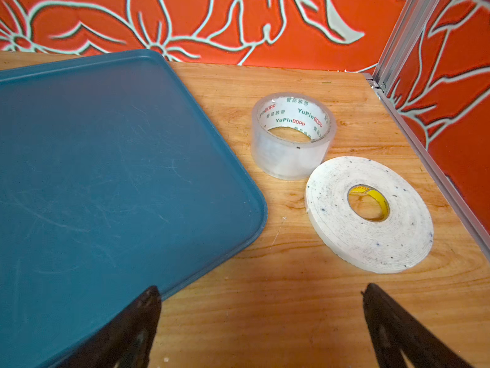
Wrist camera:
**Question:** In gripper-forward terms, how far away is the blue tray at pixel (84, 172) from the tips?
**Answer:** 12.4 centimeters

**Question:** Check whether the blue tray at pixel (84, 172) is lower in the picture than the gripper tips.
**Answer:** no

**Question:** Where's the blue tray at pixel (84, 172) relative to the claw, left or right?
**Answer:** left

